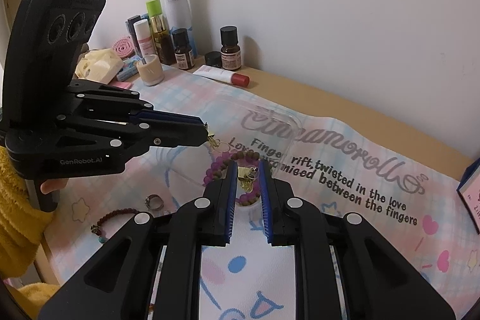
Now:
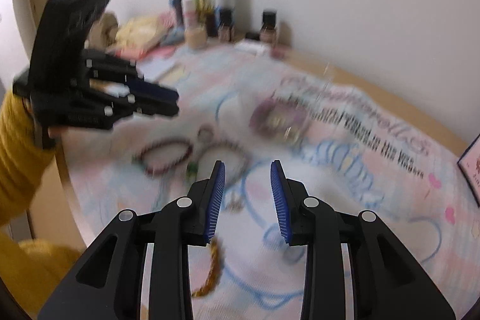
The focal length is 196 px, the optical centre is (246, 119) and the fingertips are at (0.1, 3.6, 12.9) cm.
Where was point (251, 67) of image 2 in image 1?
[211, 101]
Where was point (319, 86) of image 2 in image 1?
[289, 123]
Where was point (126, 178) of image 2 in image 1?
[91, 246]
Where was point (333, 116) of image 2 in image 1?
[306, 167]
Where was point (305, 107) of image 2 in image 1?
[270, 159]
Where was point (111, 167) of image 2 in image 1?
[77, 236]
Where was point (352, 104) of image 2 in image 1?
[331, 144]
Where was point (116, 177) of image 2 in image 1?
[83, 245]
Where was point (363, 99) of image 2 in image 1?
[345, 135]
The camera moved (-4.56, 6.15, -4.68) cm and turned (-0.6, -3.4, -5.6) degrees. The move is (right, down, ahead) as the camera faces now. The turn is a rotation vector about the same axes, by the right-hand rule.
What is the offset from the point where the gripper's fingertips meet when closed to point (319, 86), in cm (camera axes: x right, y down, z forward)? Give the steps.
Match in image 1: (289, 123)
Lens distortion: small
With the camera's turn undone = (289, 123) rotated by (0.6, 3.4, 5.6) degrees = (301, 126)
Parallax in y = 126 - 86 = 40 px
Pixels from centre = 126 - 119 = 7 px
Depth = (focal length * move down - pixels from centre * move ahead) / parallax = (196 * 6.15 - 7 * (-4.68)) / 40 = (1205.4 - (-32.76)) / 40 = 1238.16 / 40 = 31.0 cm
Right of the camera ~ 12.2 cm
Down from the camera ~ -5.6 cm
Offset = (right, down, depth) - fingertips = (12.2, -5.6, 31.0) - (0.1, 3.6, 12.9) = (12.1, -9.2, 18.1) cm
Is that point where the fingertips would close? no
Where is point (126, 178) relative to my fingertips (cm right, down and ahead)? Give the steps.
Match in image 1: (91, 246)
Lens distortion: too large to triangulate
Depth by eye ~ 18.8 cm
Right of the camera ~ -14.0 cm
Down from the camera ~ 6.9 cm
Offset = (right, down, depth) - fingertips = (-14.0, 6.9, 18.8) - (0.1, 3.6, 12.9) = (-14.1, 3.3, 5.9) cm
Is that point where the fingertips would close? no
